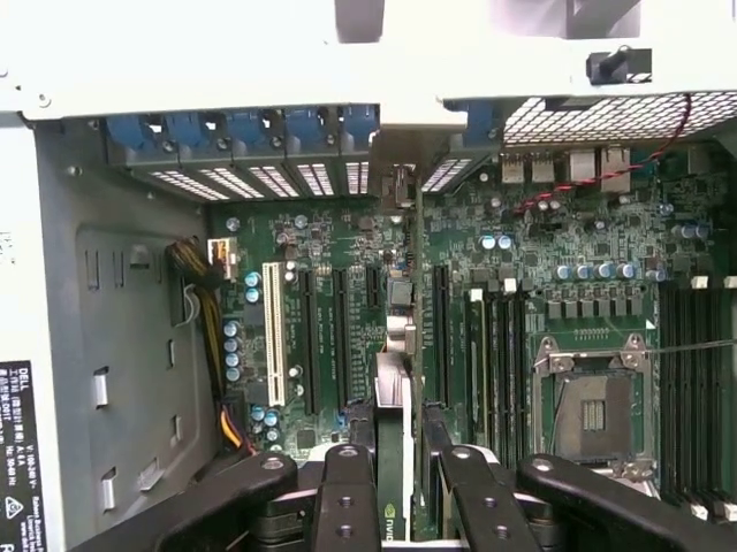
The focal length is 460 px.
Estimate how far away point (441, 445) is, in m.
0.115
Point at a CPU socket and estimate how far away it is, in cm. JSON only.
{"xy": [599, 401], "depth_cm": 28.5}
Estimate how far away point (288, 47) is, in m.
0.127
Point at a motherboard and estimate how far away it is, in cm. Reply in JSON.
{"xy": [541, 247], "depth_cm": 28.2}
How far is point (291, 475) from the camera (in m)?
0.096
